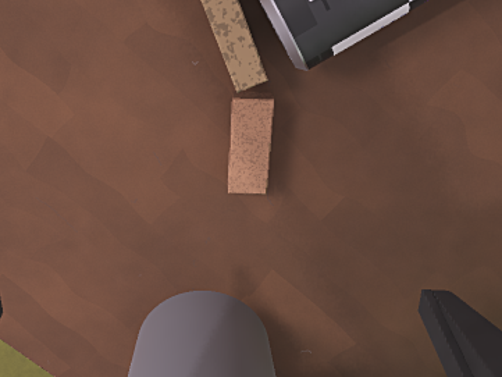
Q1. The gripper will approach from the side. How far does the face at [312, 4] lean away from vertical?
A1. 84 deg

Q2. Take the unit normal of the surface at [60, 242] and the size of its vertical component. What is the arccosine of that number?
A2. 0 deg

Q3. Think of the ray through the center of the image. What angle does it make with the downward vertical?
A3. 20 deg

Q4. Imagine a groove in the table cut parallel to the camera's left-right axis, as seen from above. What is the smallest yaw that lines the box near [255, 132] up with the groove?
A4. 86 deg

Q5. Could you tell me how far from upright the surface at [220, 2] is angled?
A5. 90 deg

